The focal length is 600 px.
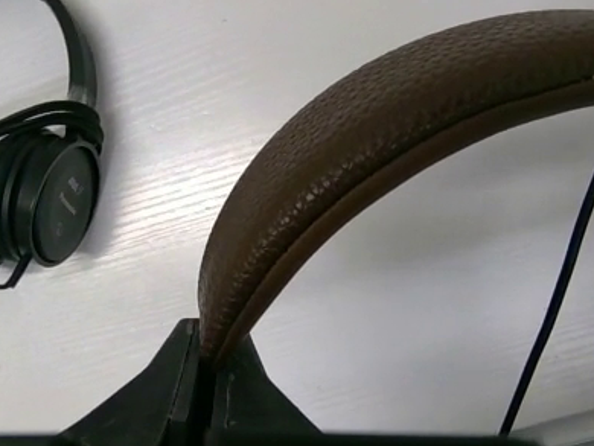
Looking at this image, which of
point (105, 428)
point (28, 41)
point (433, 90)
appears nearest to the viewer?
point (105, 428)

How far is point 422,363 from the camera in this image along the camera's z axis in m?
0.329

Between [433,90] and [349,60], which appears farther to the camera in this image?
[349,60]

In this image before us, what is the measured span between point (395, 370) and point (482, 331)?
0.051 m

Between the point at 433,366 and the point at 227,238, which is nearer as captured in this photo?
the point at 227,238

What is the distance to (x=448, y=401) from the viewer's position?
330 mm

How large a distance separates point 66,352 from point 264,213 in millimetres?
268

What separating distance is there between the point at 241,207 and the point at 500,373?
25.9cm

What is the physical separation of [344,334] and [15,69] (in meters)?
0.233

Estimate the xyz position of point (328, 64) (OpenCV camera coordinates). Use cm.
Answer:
(1.6, -8.3, 32.4)

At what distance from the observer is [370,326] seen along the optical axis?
0.329m

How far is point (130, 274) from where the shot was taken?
0.328 m

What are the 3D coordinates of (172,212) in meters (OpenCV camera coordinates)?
(-0.069, -0.006, 0.327)

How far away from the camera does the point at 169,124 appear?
1.068 ft

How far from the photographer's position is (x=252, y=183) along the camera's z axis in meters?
0.119

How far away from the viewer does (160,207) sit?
1.074 feet

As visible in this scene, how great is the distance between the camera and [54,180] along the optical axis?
0.274 m
